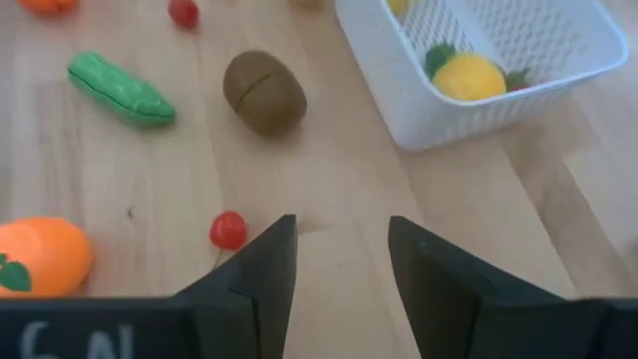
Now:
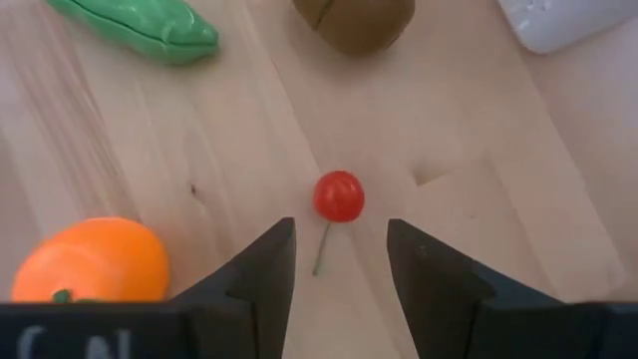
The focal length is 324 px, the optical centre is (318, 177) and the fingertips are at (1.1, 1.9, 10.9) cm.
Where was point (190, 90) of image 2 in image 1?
[148, 145]
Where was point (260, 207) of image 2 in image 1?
[174, 232]
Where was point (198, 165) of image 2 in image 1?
[138, 197]
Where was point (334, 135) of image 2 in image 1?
[241, 188]
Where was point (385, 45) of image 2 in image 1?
[287, 128]
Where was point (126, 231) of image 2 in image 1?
[66, 230]
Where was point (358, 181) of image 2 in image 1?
[243, 221]
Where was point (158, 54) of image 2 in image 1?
[128, 119]
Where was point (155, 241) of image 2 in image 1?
[84, 241]
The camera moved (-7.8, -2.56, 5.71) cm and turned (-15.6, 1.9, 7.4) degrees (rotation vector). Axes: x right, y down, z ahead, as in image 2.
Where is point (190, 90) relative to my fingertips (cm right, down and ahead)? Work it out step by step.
Match in image 1: (148, 145)
Lens distortion: small
Without the rotation = (148, 145) rotated by (15.6, -1.9, -7.4) degrees = (115, 75)
Parallax in x = 115 - 190 = -75 px
Pixels from centre = 115 - 318 = -203 px
Depth = (focal length * move right - pixels from centre * move ahead) / parallax = (324 * (-7.8) - (-203) * 5.71) / (-75) = (-2527.2 - (-1159.13)) / (-75) = -1368.07 / (-75) = 18.2 cm
Right of the camera = (x - centre x) * depth / focal length = (190 - 318) * 18.2 / 324 = -7.2 cm
Down from the camera = (y - centre y) * depth / focal length = (90 - 177) * 18.2 / 324 = -4.9 cm
From the fingertips = (right, down, depth) - fingertips = (-7.2, -4.9, 18.2) - (1.1, 1.9, 10.9) = (-8.3, -6.8, 7.3) cm
Between the fingers? no
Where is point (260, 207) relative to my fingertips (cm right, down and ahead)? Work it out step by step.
Match in image 1: (174, 232)
Lens distortion: small
Without the rotation = (174, 232) rotated by (15.6, -1.9, -7.4) degrees = (166, 162)
Parallax in x = 166 - 260 = -94 px
Pixels from centre = 166 - 318 = -152 px
Depth = (focal length * move right - pixels from centre * move ahead) / parallax = (324 * (-7.8) - (-152) * 5.71) / (-94) = (-2527.2 - (-867.92)) / (-94) = -1659.28 / (-94) = 17.7 cm
Right of the camera = (x - centre x) * depth / focal length = (260 - 318) * 17.7 / 324 = -3.2 cm
Down from the camera = (y - centre y) * depth / focal length = (207 - 177) * 17.7 / 324 = 1.6 cm
From the fingertips = (right, down, depth) - fingertips = (-3.2, 1.6, 17.7) - (1.1, 1.9, 10.9) = (-4.3, -0.3, 6.8) cm
Between the fingers? no
